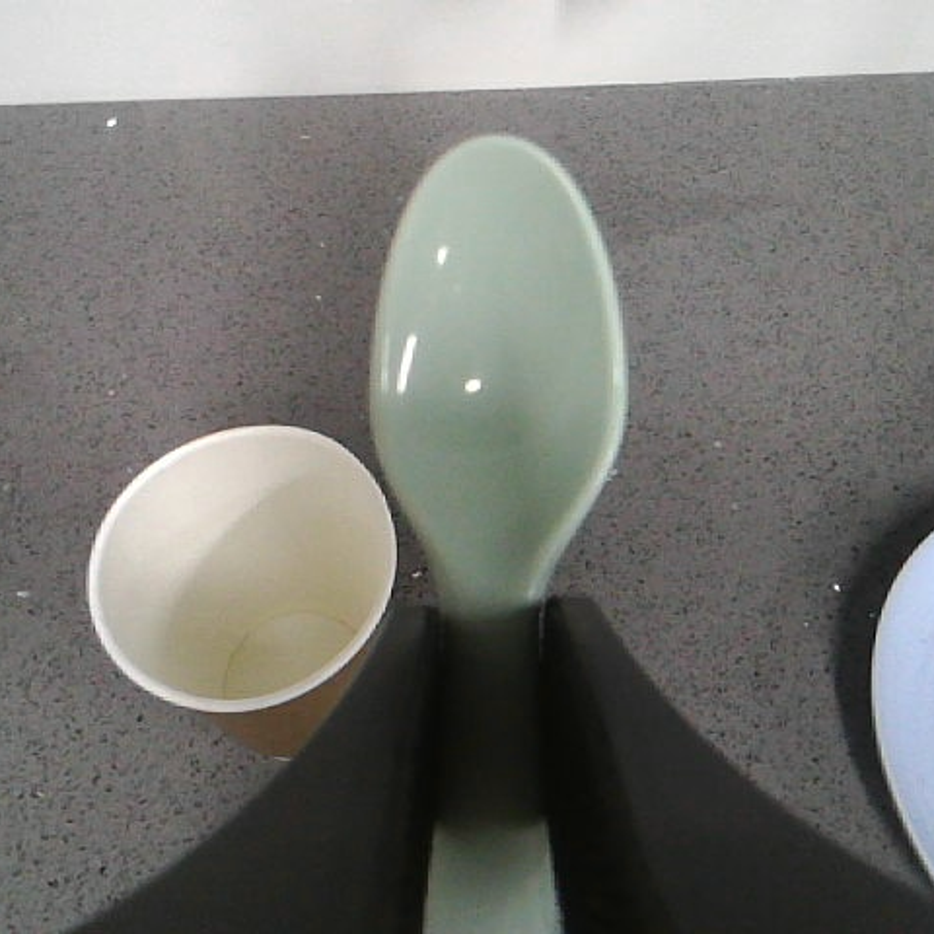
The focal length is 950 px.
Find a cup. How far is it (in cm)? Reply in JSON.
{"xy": [242, 565], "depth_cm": 34.0}
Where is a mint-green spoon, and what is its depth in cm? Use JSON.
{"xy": [497, 388], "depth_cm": 12.6}
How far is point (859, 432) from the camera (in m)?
0.46
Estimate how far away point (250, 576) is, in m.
0.35
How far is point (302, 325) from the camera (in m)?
0.48
